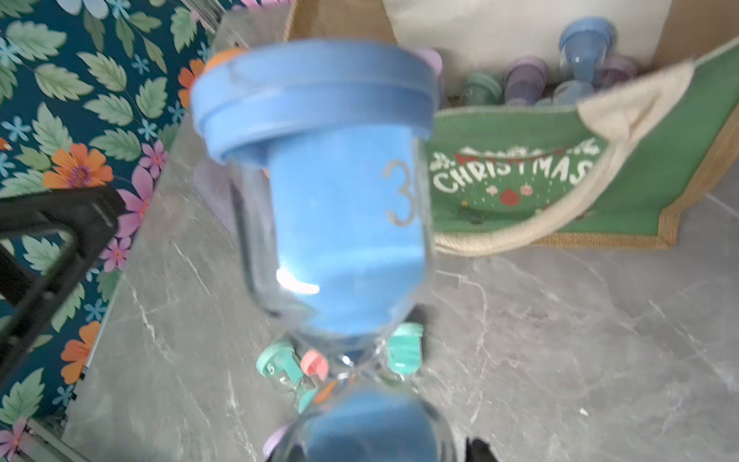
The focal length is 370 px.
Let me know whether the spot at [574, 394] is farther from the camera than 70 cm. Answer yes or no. No
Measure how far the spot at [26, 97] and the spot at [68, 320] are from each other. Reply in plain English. The direct distance between the spot at [26, 97] and the spot at [68, 320] works out to 32.3 cm.
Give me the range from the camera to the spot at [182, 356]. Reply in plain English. The range from the camera to the spot at [182, 356] is 48.9 cm.
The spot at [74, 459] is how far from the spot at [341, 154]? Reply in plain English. The straight-line distance between the spot at [341, 154] and the spot at [74, 459] is 67.8 cm.
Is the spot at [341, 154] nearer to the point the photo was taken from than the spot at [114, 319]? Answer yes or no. Yes
